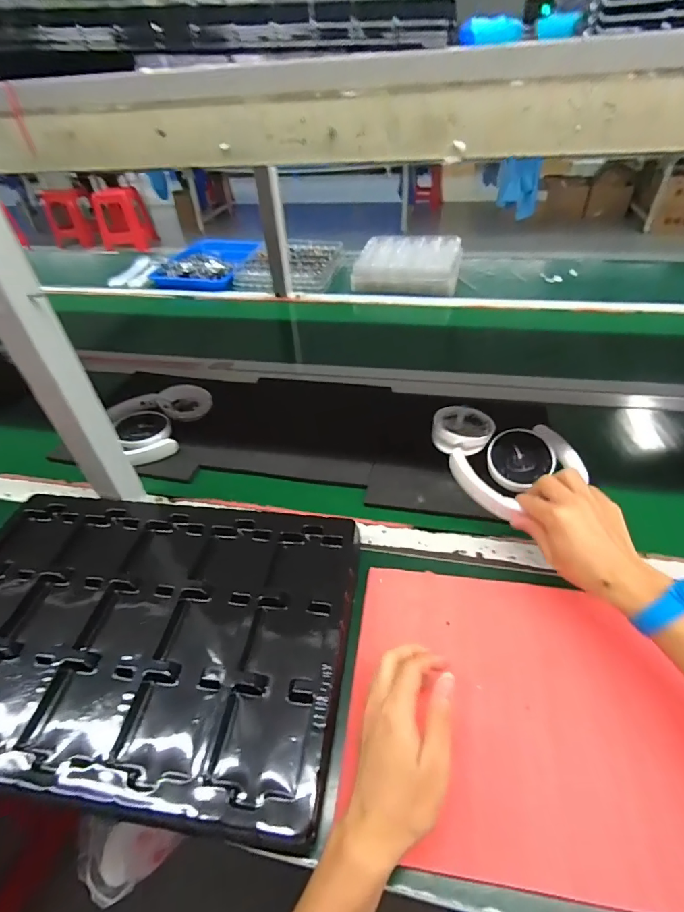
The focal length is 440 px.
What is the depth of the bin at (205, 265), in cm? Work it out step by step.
Endpoints: (149, 279), (260, 244)
Actual size ≈ 34.7 cm
Size in pixels = √((260 - 149)² + (279 - 244)²) = 116 px
Distance = focal length · actual size / size in pixels = 440 · 34.7 / 116 = 131.6 cm
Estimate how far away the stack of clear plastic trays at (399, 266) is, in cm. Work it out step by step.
Endpoints: (352, 264), (459, 268)
Actual size ≈ 29.0 cm
Size in pixels = √((459 - 352)² + (268 - 264)²) = 107 px
Distance = focal length · actual size / size in pixels = 440 · 29.0 / 107 = 119.3 cm
